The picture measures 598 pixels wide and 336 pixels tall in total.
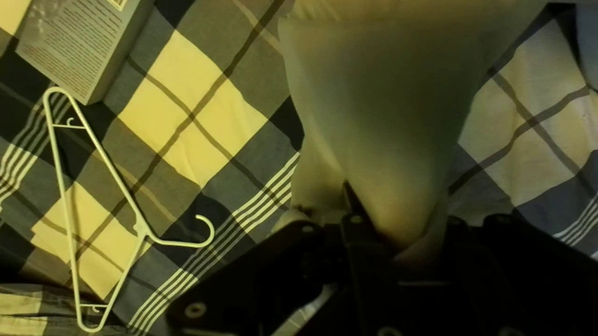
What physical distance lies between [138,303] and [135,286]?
3.7 centimetres

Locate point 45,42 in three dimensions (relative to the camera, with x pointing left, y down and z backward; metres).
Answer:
(0.320, -0.159, -0.428)

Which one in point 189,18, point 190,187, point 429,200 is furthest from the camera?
point 190,187

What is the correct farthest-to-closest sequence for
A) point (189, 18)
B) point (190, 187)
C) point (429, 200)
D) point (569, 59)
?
point (190, 187) → point (189, 18) → point (569, 59) → point (429, 200)

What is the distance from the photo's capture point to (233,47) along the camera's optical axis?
16.27 inches

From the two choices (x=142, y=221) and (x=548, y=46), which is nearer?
(x=548, y=46)

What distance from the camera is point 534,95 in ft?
1.238

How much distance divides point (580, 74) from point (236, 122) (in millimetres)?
391

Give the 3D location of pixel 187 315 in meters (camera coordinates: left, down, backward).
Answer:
(0.027, 0.035, -0.081)

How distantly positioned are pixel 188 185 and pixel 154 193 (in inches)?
2.36

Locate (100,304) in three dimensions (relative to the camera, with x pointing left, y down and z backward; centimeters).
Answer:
(34.6, 23.3, -58.9)

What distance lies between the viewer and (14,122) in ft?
1.640

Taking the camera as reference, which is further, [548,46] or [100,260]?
[100,260]

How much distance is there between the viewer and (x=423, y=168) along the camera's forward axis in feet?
0.430

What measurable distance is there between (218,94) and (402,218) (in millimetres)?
363

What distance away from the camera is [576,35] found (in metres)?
0.344

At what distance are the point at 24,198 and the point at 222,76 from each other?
39.8 centimetres

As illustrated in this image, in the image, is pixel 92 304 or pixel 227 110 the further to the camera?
pixel 92 304

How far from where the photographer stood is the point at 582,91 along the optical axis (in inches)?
14.28

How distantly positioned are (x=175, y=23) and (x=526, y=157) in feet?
1.474

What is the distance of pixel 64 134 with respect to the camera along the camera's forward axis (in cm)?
50.3

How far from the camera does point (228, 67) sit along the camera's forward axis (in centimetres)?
42.5

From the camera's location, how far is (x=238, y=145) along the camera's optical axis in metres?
0.465
